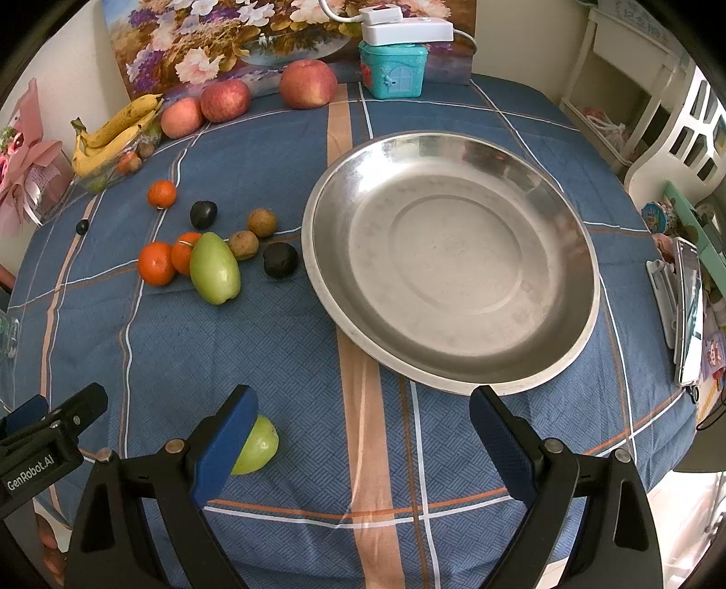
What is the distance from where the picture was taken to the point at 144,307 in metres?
0.201

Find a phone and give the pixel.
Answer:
[688, 308]

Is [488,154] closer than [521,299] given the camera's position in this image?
No

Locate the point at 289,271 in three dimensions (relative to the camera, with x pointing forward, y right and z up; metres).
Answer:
(0.199, -0.053, 0.030)

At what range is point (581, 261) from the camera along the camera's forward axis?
17.7 cm

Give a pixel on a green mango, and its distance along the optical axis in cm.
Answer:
(214, 267), 17.5 cm

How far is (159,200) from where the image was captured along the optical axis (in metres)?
0.228

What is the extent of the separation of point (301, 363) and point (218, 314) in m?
0.079

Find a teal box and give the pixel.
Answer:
(393, 68)

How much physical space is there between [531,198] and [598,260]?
3.80 inches

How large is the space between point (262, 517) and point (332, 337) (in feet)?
0.452

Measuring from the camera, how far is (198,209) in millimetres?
216

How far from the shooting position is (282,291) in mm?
200

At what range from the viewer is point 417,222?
22.0cm

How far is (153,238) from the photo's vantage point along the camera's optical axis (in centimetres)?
23.1

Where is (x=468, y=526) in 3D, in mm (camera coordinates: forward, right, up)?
(133, 70, -142)

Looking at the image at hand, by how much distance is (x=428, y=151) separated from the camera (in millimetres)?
230

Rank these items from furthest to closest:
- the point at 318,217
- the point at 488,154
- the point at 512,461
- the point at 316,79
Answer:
the point at 316,79 → the point at 488,154 → the point at 318,217 → the point at 512,461

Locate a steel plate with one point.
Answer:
(454, 372)

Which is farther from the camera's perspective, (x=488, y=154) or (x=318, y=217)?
(x=488, y=154)

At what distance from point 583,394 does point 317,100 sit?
428mm

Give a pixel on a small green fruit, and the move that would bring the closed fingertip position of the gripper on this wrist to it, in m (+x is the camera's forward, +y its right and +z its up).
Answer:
[259,446], offset (0.010, -0.060, -0.041)
